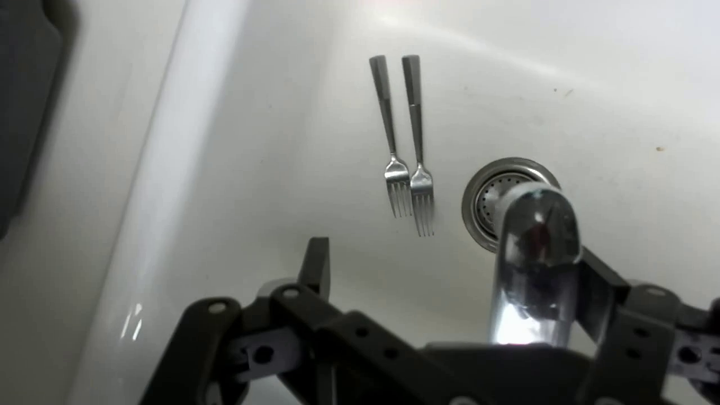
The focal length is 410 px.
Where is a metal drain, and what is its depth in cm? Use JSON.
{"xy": [508, 172], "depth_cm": 47.7}
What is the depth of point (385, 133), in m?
0.485
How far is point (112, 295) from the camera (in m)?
0.326
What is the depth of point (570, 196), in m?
0.468
